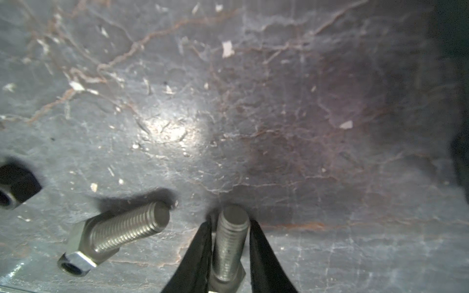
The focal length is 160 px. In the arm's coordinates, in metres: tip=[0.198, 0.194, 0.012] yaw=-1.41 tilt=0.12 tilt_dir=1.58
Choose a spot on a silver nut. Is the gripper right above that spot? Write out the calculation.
Silver nut: at (80, 258)
Where the gripper would land: (228, 234)
Offset right in the picture ≈ -0.074 m
Offset up in the picture ≈ -0.001 m
Picture right, in the arm's axes = (cos(yaw), sin(yaw)) = (cos(-1.41), sin(-1.41)) = (0.160, -0.987)
Picture up, in the arm's axes = (-sin(yaw), cos(yaw)) = (0.987, 0.160)
Move = offset right × picture right + offset up × picture up = -0.074 × (0.160, -0.987) + (-0.001) × (0.987, 0.160) = (-0.013, 0.073) m
Goal = tip + move = (0.198, 0.194) + (-0.013, 0.073) = (0.185, 0.267) m
Distance to move = √((-0.013)² + 0.073²) = 0.074 m
Lined up (within 0.02 m)? 0.074 ≥ 0.02, so no
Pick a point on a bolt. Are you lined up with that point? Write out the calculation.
Bolt: at (98, 235)
Where the gripper would land: (228, 234)
Offset right in the picture ≈ -0.068 m
Offset up in the picture ≈ 0.006 m
Picture right, in the arm's axes = (cos(yaw), sin(yaw)) = (cos(-1.41), sin(-1.41)) = (0.160, -0.987)
Picture up, in the arm's axes = (-sin(yaw), cos(yaw)) = (0.987, 0.160)
Move = offset right × picture right + offset up × picture up = -0.068 × (0.160, -0.987) + 0.006 × (0.987, 0.160) = (-0.005, 0.068) m
Goal = tip + move = (0.198, 0.194) + (-0.005, 0.068) = (0.193, 0.262) m
Distance to move = √((-0.005)² + 0.068²) = 0.068 m
Lined up (within 0.02 m)? 0.068 ≥ 0.02, so no
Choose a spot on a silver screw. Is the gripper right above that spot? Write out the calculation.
Silver screw: at (233, 218)
Where the gripper would land: (228, 234)
Offset right in the picture ≈ 0.003 m
Offset up in the picture ≈ 0.018 m
Picture right, in the arm's axes = (cos(yaw), sin(yaw)) = (cos(-1.41), sin(-1.41)) = (0.160, -0.987)
Picture up, in the arm's axes = (-sin(yaw), cos(yaw)) = (0.987, 0.160)
Move = offset right × picture right + offset up × picture up = 0.003 × (0.160, -0.987) + 0.018 × (0.987, 0.160) = (0.018, 0.000) m
Goal = tip + move = (0.198, 0.194) + (0.018, 0.000) = (0.216, 0.194) m
Distance to move = √(0.018² + 0.000²) = 0.018 m
Lined up (within 0.02 m)? 0.018 < 0.02, so yes
